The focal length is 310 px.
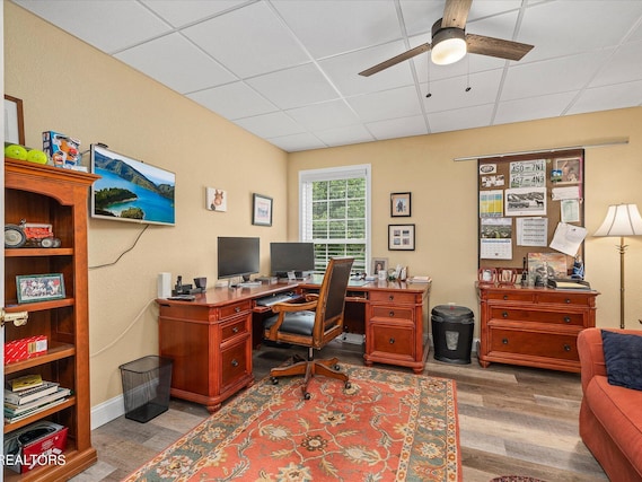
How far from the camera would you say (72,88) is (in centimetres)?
206

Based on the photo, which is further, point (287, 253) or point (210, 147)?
point (287, 253)

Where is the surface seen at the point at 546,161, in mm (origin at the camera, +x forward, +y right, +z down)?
(3382, 2475, -867)

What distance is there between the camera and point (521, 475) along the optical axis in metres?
1.69

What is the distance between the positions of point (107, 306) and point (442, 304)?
3.38 m

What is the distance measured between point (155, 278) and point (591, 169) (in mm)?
4383

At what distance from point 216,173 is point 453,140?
2.79 metres

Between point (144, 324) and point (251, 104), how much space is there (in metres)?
2.19

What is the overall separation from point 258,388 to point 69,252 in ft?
5.80

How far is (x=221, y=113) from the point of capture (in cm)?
323

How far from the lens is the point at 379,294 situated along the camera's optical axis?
3.24 metres

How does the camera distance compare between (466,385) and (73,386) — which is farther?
(466,385)

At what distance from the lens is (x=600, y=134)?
319 cm

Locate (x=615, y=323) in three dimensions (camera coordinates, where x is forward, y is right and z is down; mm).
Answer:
(3143, 3007, 839)

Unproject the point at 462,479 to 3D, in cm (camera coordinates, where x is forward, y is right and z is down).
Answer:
(166, 76, 128)

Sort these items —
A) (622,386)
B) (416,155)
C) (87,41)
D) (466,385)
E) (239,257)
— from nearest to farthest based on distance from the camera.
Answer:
(622,386) < (87,41) < (466,385) < (239,257) < (416,155)

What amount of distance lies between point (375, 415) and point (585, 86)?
10.7ft

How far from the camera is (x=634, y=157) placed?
309 cm

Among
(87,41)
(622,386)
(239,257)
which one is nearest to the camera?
(622,386)

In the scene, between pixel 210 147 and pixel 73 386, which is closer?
pixel 73 386

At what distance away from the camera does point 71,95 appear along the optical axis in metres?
2.05

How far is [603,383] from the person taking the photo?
1718 mm

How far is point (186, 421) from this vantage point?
223 centimetres
